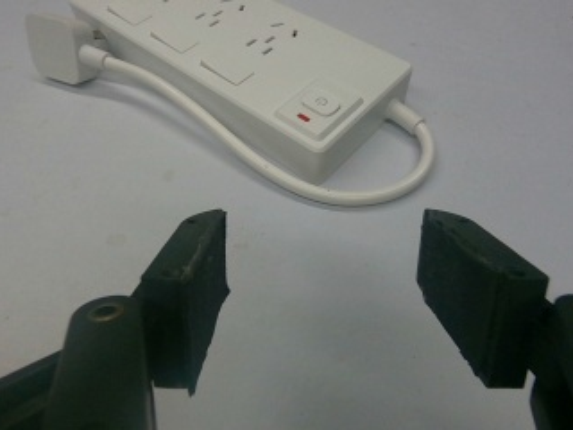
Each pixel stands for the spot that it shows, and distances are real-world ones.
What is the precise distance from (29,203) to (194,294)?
0.162 meters

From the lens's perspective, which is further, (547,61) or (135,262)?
(547,61)

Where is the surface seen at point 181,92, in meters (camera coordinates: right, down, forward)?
(-0.060, -0.070, 0.222)

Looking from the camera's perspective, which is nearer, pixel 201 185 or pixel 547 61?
pixel 201 185

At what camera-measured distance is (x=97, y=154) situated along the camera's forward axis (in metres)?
0.209

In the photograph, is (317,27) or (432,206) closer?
(432,206)

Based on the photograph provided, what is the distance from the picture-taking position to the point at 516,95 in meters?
0.234

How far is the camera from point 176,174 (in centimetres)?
20.1

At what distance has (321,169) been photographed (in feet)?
0.610

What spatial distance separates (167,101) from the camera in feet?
0.766

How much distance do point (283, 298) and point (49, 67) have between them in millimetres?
203

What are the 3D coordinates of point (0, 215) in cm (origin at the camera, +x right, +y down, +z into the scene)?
(-13.9, 0.0, 18.7)

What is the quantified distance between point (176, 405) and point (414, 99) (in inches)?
7.98

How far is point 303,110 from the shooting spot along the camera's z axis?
18.9 centimetres

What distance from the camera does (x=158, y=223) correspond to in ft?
0.604

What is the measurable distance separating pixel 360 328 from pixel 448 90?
0.162 m

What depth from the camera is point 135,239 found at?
179 millimetres
